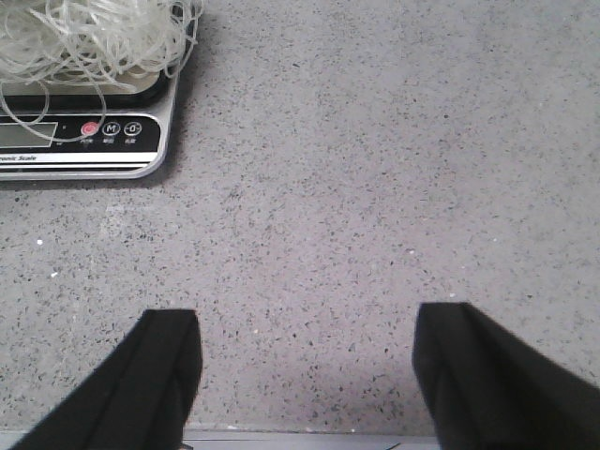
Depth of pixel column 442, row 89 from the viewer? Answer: roughly 14.4 inches
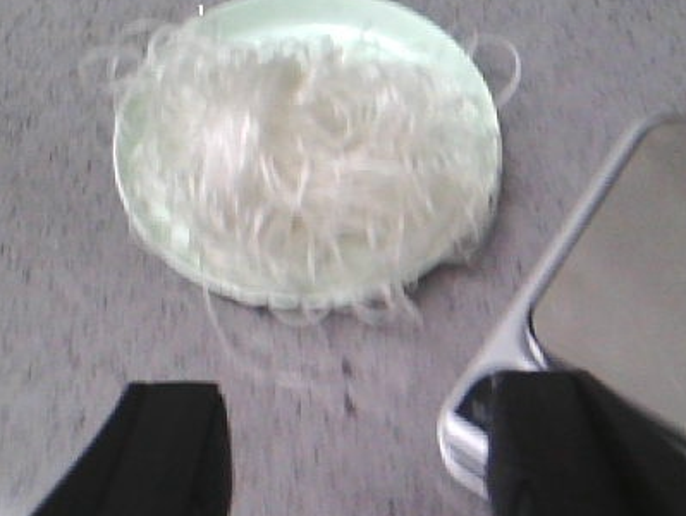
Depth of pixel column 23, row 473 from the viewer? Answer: roughly 13.9 inches
